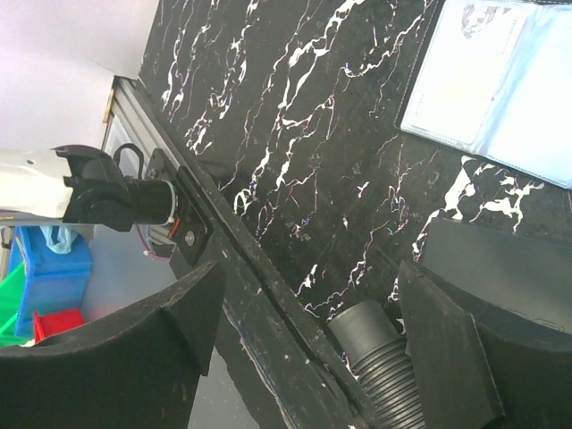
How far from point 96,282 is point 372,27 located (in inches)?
29.07

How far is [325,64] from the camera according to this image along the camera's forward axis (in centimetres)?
36.1

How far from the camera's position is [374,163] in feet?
1.047

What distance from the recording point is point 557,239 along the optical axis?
21.9 centimetres

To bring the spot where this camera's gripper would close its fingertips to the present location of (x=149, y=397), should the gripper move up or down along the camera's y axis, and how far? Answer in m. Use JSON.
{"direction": "down", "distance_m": 0.018}

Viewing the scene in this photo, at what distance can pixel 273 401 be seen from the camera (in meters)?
0.408

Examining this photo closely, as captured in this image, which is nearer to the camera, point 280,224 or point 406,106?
point 406,106

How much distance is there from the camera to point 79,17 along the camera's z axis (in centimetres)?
64.0

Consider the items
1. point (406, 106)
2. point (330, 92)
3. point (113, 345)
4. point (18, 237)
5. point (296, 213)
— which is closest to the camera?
point (113, 345)

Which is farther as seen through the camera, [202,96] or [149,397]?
[202,96]

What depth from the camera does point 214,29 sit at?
504mm

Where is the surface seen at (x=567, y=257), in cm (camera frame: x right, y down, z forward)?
(15.2, 2.3, 19.6)

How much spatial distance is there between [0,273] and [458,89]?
1.479 meters

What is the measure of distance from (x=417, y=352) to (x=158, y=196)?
471 mm

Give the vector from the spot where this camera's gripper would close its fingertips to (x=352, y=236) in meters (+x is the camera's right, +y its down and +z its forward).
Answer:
(0.049, -0.001, 0.186)

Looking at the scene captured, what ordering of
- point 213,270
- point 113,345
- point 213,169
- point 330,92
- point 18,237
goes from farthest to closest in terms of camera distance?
point 18,237 → point 213,169 → point 330,92 → point 213,270 → point 113,345

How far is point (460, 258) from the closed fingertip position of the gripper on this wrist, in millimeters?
136

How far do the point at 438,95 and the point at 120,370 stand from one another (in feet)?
0.864

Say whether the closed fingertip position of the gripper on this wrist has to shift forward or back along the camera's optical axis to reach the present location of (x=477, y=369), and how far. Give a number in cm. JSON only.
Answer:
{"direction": "back", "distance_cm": 7.4}

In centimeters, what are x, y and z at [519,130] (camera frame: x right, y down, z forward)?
(14.3, -5.2, 22.5)

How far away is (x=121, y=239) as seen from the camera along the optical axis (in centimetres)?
72.6

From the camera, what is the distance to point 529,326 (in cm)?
7.8

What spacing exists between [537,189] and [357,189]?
0.463ft

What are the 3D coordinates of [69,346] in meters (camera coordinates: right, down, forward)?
(-0.038, 0.023, 0.070)

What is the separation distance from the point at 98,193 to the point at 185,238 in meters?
0.125

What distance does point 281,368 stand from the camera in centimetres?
40.3
